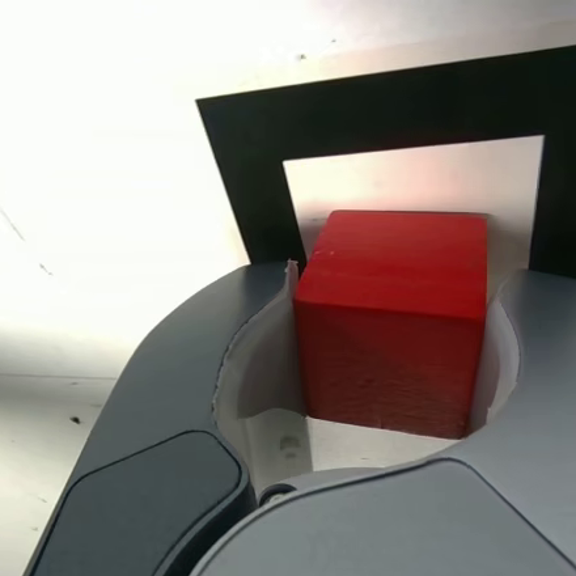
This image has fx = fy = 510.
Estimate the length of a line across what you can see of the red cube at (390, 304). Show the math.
Actual size ≈ 5.5 cm
Edges: (384, 429), (395, 210)
Size in the image = √((395 - 384)² + (429 - 210)²) = 219 px
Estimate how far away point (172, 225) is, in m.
0.153
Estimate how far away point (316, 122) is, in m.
0.122
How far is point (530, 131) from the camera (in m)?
0.113
